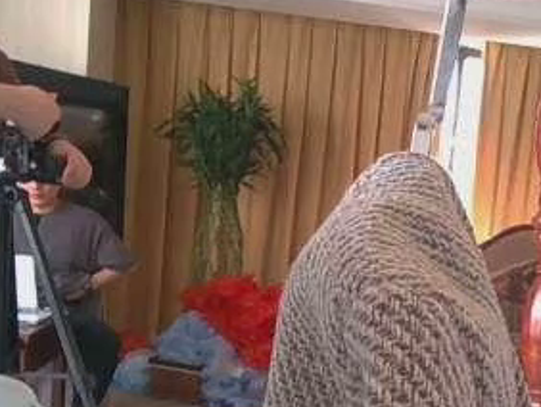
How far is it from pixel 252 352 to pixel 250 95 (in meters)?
1.576

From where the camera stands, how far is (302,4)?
16.045ft

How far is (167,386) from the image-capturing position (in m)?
4.085

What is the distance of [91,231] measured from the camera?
3.177 meters

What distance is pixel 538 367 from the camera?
0.836 metres

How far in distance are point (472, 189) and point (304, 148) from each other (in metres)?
1.202

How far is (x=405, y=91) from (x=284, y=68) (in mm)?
832

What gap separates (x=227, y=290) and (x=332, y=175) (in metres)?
1.260

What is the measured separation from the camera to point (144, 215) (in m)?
5.105

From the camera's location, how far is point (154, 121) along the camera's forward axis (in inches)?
202.22

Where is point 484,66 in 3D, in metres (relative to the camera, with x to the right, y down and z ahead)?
(1.493, -0.956, 5.252)

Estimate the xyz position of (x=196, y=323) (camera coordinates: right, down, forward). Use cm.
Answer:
(-40.6, 67.5, 425.2)

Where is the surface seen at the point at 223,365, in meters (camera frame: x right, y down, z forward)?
(-0.246, 0.859, 3.977)

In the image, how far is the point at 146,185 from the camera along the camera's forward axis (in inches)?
201.33

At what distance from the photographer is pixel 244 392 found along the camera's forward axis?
12.810 feet

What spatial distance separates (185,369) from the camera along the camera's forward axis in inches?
160.12
